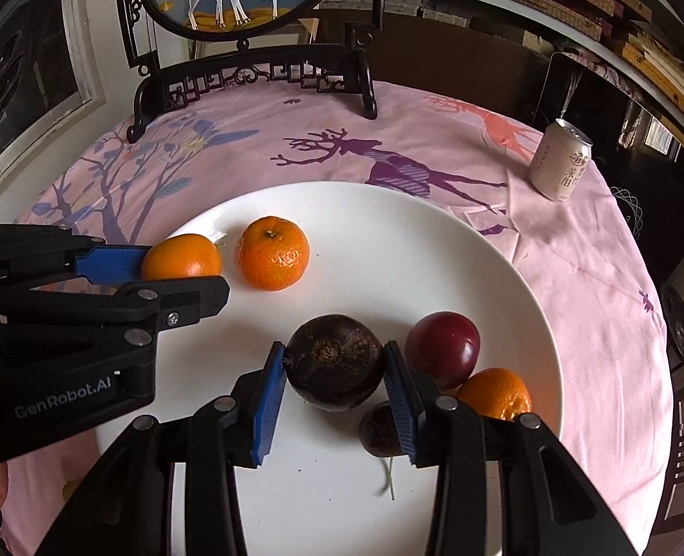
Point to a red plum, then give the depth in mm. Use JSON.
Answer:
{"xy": [442, 350], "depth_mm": 124}

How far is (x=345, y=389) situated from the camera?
0.339ft

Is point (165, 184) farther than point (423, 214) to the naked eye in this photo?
Yes

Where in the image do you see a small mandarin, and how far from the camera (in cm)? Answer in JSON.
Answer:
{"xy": [495, 392], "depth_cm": 10.6}

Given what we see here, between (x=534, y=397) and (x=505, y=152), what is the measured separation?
333 mm

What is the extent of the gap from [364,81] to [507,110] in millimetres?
748

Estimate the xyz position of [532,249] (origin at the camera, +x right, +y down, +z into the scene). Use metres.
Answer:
(0.160, -0.023, 0.202)

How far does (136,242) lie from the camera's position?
20.0cm

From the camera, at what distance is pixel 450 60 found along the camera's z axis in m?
0.717

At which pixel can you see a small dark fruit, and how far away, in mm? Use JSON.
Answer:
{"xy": [379, 431], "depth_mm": 111}

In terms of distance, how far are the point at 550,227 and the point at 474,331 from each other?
18.6 centimetres

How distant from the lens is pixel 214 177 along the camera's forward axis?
0.806ft

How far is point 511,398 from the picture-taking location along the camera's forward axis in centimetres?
10.2

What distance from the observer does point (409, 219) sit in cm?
18.8

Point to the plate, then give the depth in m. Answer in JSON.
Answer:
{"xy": [388, 232], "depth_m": 0.191}

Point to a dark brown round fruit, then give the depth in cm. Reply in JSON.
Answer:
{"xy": [334, 361], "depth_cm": 10.8}

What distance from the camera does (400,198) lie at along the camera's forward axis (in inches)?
7.46

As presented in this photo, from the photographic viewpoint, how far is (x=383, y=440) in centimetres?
11.0

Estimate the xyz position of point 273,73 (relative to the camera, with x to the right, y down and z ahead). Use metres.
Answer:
(-0.103, -0.311, 0.348)

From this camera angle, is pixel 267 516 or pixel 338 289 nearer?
pixel 267 516

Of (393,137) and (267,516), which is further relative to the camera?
(393,137)

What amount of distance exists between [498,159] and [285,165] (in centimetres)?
26.0
